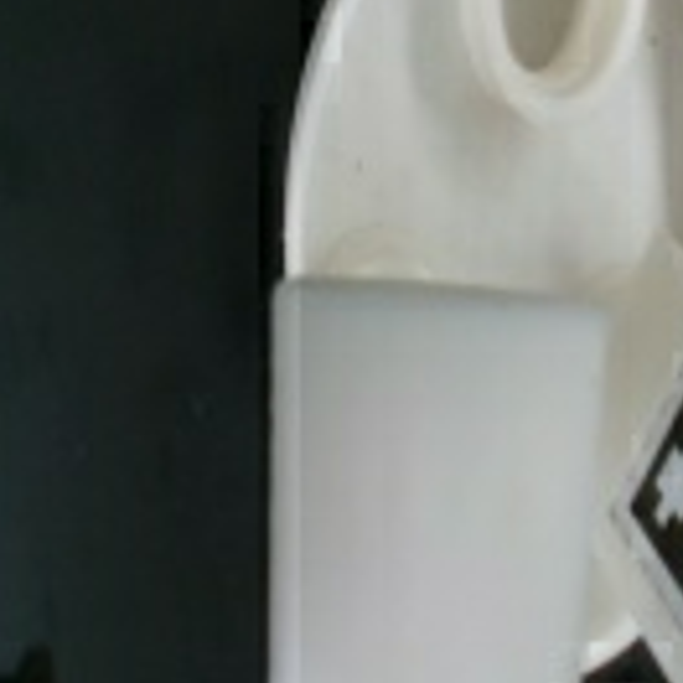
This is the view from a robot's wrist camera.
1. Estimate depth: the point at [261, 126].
It's 18.6 centimeters away.
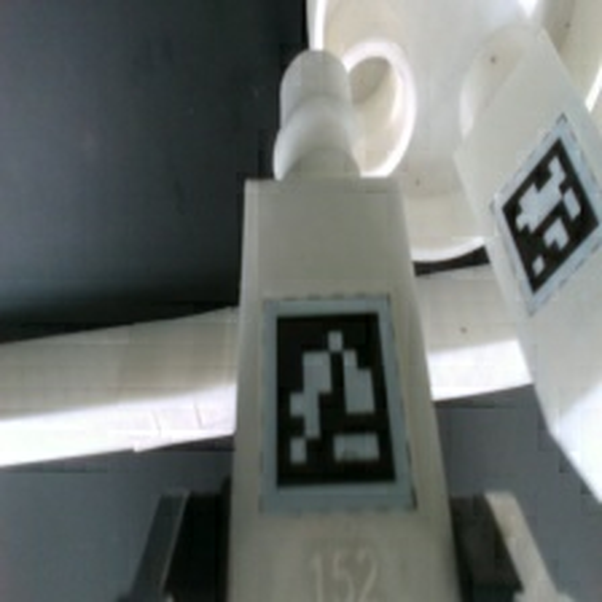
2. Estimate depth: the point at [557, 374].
It's 11.9 centimeters away.
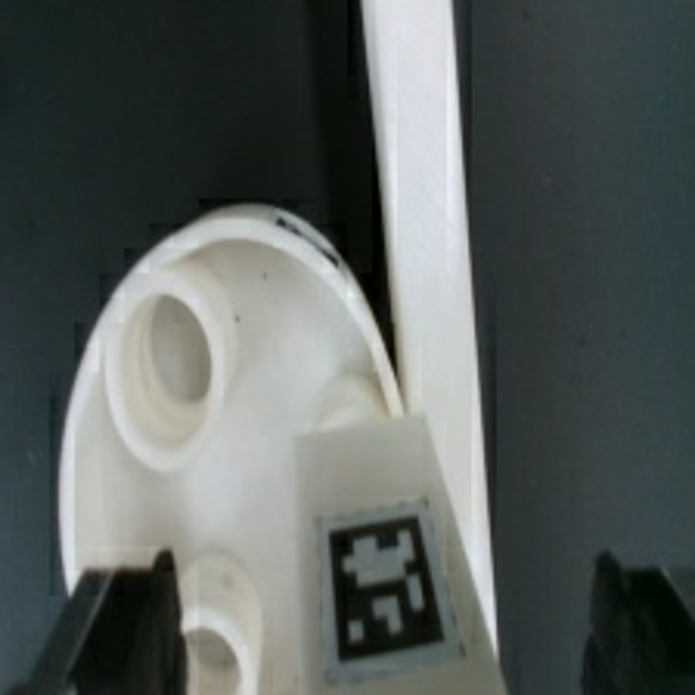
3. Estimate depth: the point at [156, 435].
It's 14.6 centimeters away.
